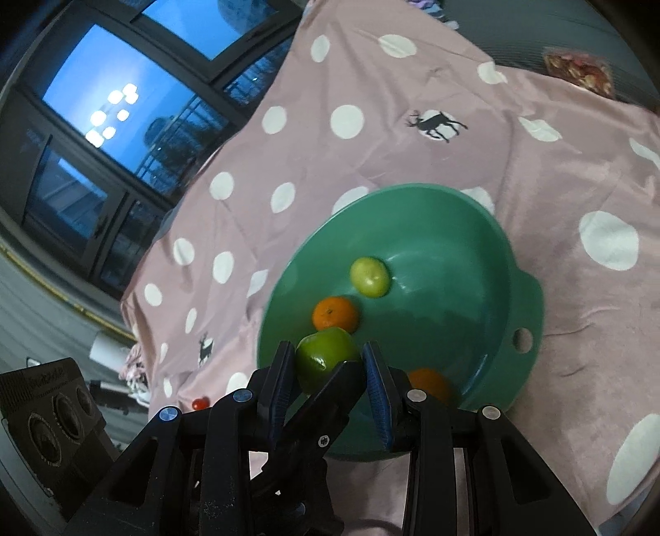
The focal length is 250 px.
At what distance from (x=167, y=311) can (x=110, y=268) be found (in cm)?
93.4

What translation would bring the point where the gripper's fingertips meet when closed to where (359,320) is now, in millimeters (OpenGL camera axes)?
(29, -1, -121)

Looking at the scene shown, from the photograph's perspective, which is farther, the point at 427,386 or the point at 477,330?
the point at 477,330

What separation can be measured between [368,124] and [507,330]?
0.426 metres

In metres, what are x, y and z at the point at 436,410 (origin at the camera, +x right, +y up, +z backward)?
(0.034, -0.041, -0.069)

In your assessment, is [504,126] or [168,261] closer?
[504,126]

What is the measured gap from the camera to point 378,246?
0.812 ft

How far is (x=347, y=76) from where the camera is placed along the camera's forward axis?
0.365 metres

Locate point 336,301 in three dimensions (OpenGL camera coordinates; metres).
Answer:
(0.007, -0.018, -0.244)

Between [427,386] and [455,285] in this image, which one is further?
[455,285]

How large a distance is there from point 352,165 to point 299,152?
0.418ft

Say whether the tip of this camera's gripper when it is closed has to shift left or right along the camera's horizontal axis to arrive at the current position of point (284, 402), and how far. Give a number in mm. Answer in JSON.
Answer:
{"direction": "left", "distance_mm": 18}

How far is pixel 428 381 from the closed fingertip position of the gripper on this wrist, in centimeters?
6.8

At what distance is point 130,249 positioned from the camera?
1099 millimetres

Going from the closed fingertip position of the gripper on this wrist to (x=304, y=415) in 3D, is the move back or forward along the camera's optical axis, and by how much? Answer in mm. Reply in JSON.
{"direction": "back", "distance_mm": 45}

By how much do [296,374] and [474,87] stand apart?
49.2cm

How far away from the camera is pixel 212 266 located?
55.4cm

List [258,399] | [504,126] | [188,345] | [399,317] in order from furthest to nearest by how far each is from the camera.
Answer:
[188,345] → [504,126] → [399,317] → [258,399]

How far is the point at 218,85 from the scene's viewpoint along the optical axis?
810 mm

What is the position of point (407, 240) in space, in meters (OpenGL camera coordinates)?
(0.074, 0.041, -0.230)

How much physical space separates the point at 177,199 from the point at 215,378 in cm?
112.5

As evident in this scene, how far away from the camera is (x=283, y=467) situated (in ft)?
0.211

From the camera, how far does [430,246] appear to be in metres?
0.218

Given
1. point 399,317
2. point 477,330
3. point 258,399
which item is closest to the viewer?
point 258,399

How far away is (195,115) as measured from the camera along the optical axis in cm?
91.7

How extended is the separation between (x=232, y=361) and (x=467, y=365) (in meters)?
0.321

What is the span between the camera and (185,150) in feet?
3.325
